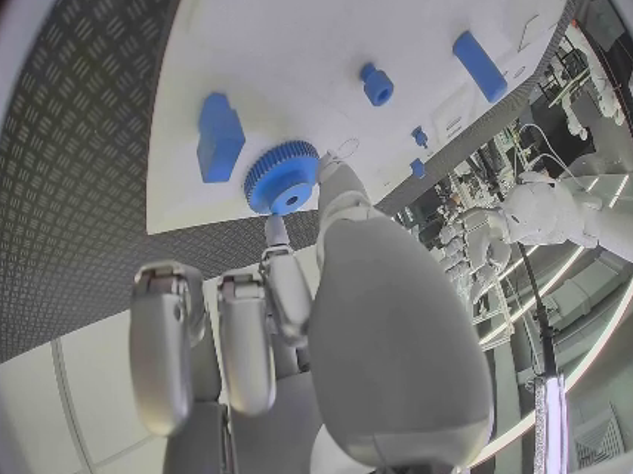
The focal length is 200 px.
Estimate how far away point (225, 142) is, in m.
0.061
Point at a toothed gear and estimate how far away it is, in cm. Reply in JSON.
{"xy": [286, 177], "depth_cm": 12.1}
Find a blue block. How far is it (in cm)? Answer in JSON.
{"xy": [221, 136], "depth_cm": 5.9}
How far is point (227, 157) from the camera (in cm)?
6.6
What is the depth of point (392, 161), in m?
0.254
